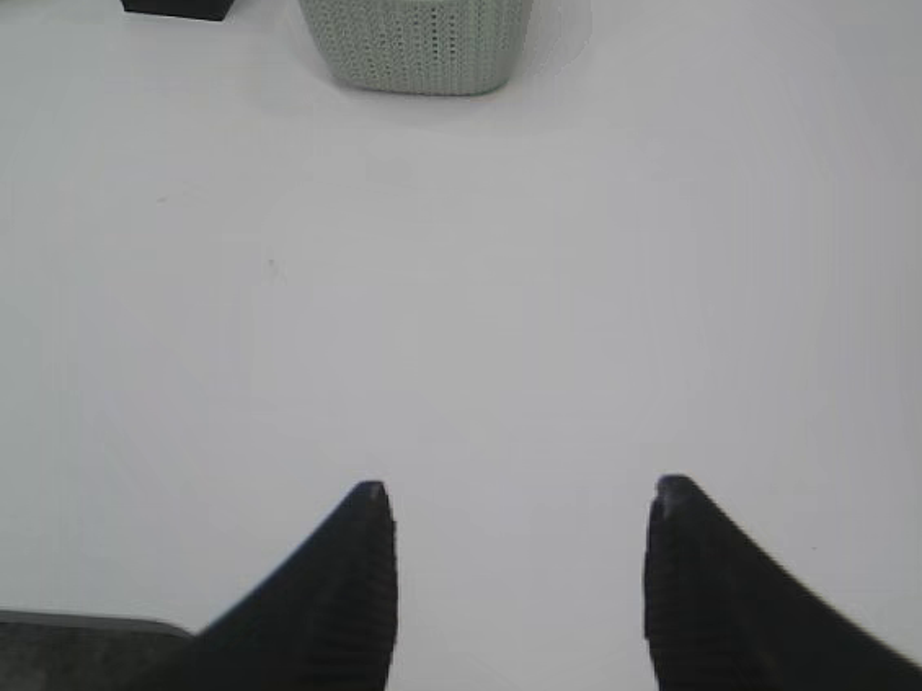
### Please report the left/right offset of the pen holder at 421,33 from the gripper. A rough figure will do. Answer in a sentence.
The TCP must translate sideways to align with the pen holder at 421,33, by 5 centimetres left.

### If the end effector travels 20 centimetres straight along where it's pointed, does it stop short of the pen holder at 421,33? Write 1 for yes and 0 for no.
1

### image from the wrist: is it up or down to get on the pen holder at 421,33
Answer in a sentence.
In the camera picture, the vertical way to aim at the pen holder at 421,33 is up.

